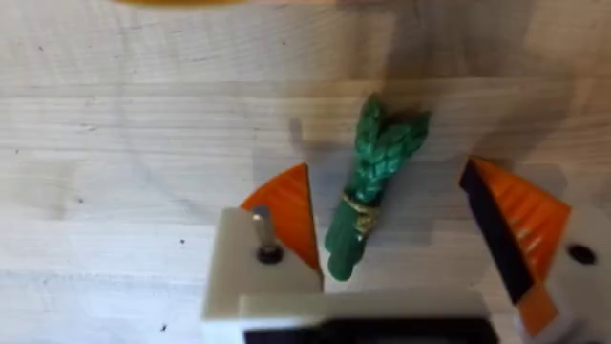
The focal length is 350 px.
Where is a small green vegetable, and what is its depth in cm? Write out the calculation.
Location: (368, 195)
Endpoints: (342, 280), (396, 116)
Span in the image = sqrt((396 - 342)^2 + (280 - 116)^2) = 173 px
True span ≈ 9.6 cm
Distance = focal length * true span / span in the image = 350 * 9.6 / 173 = 19.4 cm
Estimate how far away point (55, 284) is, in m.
0.260
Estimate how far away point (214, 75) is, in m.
0.193
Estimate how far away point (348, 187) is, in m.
0.194
